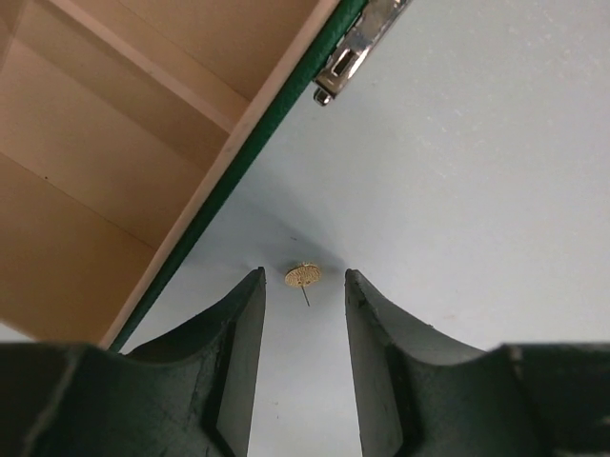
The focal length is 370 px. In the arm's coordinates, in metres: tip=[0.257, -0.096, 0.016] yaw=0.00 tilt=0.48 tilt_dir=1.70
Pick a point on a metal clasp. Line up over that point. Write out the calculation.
Metal clasp: at (377, 16)
Spot straight below the gripper: (304, 271)
Offset right in the image ≈ 0.019 m
Offset up in the image ≈ 0.085 m
Image right, in the arm's axes = (cos(yaw), sin(yaw)) = (cos(0.00), sin(0.00)) = (1.000, 0.000)
Image up, in the arm's axes = (-sin(yaw), cos(yaw)) = (0.000, 1.000)
Move = offset right × image right + offset up × image up = 0.019 × (1.000, 0.000) + 0.085 × (0.000, 1.000) = (0.019, 0.085) m
Goal = tip + move = (0.257, -0.096) + (0.019, 0.085) = (0.276, -0.011) m
Distance to move = √(0.019² + 0.085²) = 0.087 m
Lined up before moving (within 0.02 m)? 0.087 ≥ 0.02, so no
